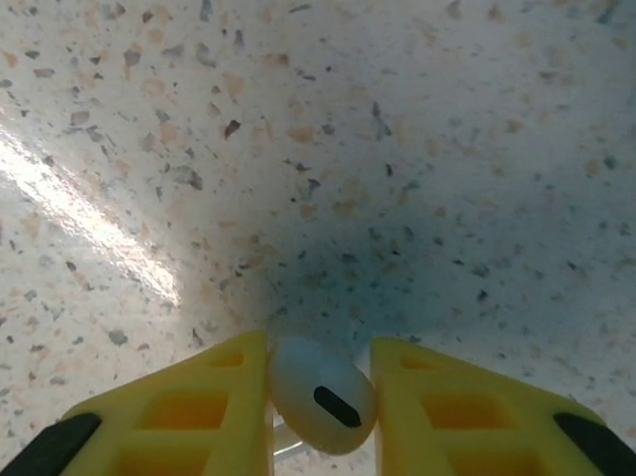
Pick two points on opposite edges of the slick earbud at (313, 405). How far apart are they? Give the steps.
True size ~ 1.6 cm
Endpoints: (296, 440), (339, 356)
Apparent size = sqrt((339 - 296)**2 + (440 - 356)**2) = 94 px
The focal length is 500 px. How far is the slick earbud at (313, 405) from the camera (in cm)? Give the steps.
Distance from the camera = focal length * true size / apparent size = 500 * 1.6 / 94 = 8.5 cm
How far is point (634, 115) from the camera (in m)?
0.092
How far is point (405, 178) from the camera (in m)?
0.092
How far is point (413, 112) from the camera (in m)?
0.089
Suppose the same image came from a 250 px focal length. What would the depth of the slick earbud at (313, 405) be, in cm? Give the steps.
Distance from the camera = focal length * true size / apparent size = 250 * 1.6 / 94 = 4.3 cm
